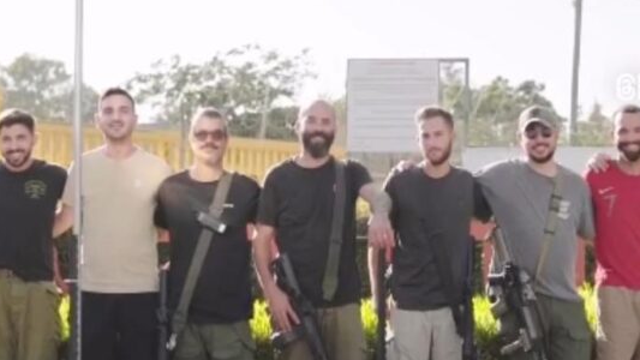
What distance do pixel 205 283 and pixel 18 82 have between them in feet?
93.4

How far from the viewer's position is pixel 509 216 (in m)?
5.46

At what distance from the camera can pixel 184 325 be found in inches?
206

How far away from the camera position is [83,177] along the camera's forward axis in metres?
5.34

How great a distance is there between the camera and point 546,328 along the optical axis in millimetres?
5478

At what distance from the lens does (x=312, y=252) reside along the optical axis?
5194 millimetres

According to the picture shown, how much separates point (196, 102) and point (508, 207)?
13.9 m

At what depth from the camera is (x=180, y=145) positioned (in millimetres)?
12860

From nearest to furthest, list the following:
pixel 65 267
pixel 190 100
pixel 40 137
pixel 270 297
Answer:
pixel 270 297
pixel 65 267
pixel 40 137
pixel 190 100

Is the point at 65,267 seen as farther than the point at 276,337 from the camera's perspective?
Yes

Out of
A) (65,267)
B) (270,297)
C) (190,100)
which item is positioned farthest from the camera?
(190,100)

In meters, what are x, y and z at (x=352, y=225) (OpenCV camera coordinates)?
(0.15, 0.21, 5.28)

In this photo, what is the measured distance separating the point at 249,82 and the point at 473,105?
4.30 metres

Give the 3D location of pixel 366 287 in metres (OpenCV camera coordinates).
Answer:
(0.39, 0.89, 9.38)

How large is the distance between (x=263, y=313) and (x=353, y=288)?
115 cm

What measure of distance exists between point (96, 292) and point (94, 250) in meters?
0.20

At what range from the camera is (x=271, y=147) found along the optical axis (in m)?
16.0

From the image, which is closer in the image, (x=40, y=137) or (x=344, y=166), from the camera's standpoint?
(x=344, y=166)

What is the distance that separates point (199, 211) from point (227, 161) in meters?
9.21

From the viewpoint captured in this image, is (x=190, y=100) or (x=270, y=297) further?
(x=190, y=100)

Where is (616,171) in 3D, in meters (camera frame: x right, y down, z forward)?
(1.48, -0.04, 5.68)

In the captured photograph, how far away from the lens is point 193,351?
5.22m

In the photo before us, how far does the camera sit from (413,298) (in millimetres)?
5313
